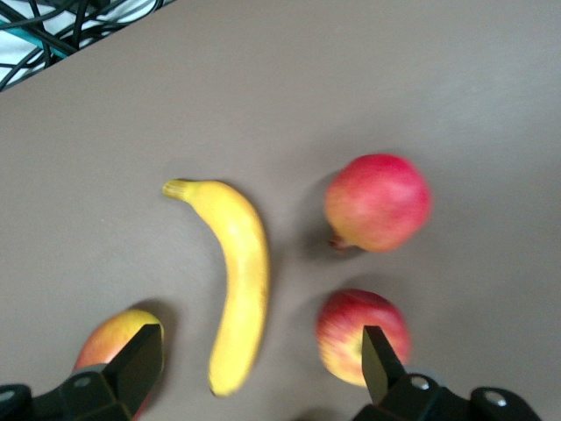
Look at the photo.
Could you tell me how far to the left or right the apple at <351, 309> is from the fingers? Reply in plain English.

Close to 2.4 inches right.

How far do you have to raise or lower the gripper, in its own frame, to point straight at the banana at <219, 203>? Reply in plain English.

Shift 2.4 inches up.

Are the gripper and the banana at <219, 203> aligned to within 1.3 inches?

No.

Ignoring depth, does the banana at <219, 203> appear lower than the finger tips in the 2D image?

No.

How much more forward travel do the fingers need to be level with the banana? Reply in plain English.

4.7 inches in the pointing direction.

